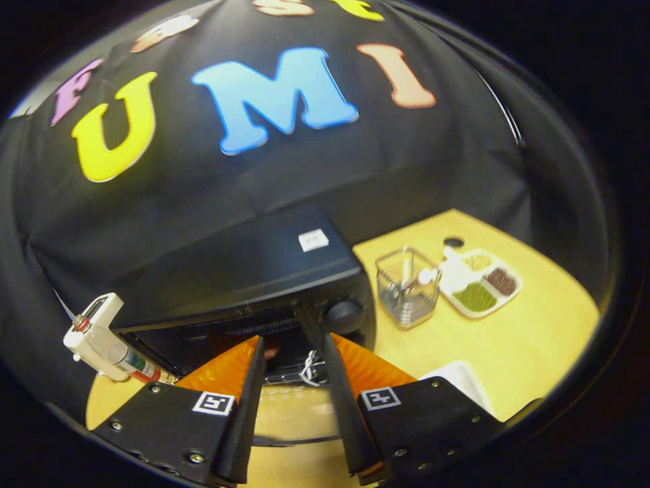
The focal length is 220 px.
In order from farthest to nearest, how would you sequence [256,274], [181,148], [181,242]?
[181,242] → [181,148] → [256,274]

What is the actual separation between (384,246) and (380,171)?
0.21 metres

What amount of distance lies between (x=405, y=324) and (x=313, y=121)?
495 mm

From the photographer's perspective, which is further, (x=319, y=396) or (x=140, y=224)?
(x=140, y=224)

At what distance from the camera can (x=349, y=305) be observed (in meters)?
0.19

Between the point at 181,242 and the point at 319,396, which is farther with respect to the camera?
the point at 181,242

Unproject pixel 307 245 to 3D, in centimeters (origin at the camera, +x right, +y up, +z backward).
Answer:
(-2.0, -0.1, -24.7)

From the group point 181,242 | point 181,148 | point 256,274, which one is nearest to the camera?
point 256,274

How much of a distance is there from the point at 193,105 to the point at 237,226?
0.36 m

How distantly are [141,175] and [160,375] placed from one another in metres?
0.51

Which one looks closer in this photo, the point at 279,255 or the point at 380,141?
the point at 279,255

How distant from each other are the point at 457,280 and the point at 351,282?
0.904ft

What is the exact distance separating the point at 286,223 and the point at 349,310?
203mm

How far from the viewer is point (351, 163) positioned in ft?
1.59

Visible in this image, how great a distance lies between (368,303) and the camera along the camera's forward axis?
0.683ft

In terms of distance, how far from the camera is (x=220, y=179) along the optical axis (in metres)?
0.42

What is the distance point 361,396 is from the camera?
0.210 feet

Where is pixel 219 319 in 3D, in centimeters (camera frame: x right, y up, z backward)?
(-9.4, -7.9, -16.9)

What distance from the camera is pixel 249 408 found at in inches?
2.44

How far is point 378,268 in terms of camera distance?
348 millimetres

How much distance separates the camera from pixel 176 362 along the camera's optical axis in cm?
22.0

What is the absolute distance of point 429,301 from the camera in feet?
0.98

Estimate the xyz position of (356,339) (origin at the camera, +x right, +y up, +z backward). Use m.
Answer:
(0.041, -0.126, -0.230)
